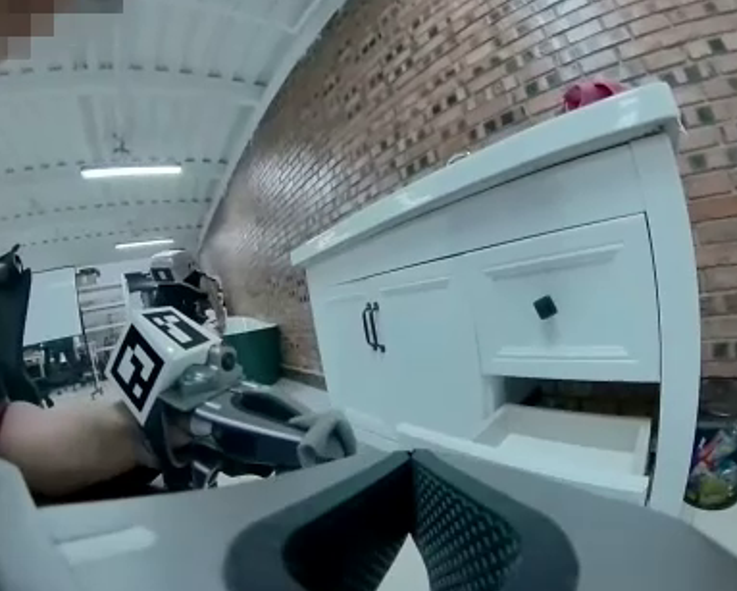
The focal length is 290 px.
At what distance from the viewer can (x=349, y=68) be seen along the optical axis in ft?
4.843

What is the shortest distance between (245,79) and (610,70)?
3266 millimetres

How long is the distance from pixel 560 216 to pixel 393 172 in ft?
3.473

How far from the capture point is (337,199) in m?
1.684

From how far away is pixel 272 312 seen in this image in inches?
113.90

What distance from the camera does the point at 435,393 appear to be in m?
0.593

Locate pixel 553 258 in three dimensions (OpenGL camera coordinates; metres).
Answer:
(0.262, 0.055, -0.363)

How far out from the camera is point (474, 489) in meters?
0.069

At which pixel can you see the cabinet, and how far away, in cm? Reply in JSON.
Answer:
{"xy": [516, 310], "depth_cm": 42.5}

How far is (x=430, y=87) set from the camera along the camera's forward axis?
3.475 feet

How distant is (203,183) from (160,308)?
515.3cm

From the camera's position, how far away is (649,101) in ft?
0.674

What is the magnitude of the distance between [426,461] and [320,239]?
0.775 meters

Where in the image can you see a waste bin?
[726,439]

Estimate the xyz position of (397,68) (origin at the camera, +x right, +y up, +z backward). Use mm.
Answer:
(105, 1078, -1185)

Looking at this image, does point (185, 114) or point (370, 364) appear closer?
point (370, 364)

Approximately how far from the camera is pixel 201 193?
15.271 feet

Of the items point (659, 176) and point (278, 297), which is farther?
point (278, 297)

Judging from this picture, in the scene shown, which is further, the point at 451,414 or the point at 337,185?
the point at 337,185
